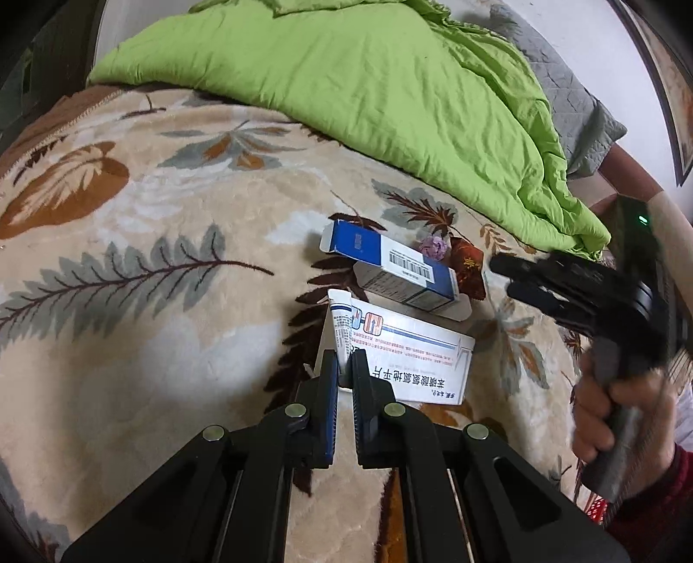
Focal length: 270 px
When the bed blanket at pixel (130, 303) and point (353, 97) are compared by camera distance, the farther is point (353, 97).
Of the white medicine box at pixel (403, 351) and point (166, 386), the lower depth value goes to point (166, 386).
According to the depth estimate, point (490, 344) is 23.4 centimeters from the camera.
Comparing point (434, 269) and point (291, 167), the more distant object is point (291, 167).
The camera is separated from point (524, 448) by 16.9 centimeters.
